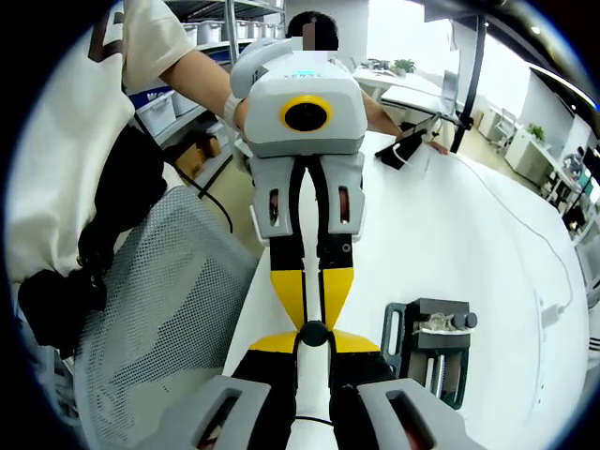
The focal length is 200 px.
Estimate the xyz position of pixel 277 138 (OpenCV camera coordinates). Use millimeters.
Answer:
(-18, -59, 108)

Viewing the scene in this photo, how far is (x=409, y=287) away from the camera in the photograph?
248 millimetres

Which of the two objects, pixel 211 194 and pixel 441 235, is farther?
pixel 211 194

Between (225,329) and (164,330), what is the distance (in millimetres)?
96

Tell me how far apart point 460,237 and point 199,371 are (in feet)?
1.576

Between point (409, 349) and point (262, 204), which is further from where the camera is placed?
point (409, 349)

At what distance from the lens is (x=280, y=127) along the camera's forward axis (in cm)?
10.0

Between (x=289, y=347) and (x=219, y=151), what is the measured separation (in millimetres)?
1995

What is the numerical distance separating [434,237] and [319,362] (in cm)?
26.8

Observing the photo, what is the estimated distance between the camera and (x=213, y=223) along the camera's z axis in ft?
0.757

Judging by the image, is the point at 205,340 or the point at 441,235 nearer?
the point at 205,340

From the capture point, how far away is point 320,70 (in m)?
0.076

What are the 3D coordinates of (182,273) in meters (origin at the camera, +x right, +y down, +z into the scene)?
(-0.157, 0.046, 0.209)

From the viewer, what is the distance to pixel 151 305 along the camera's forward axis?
0.165 m

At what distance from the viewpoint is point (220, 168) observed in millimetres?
1723

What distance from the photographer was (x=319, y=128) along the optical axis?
100 mm

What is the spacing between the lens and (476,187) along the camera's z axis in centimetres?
38.0
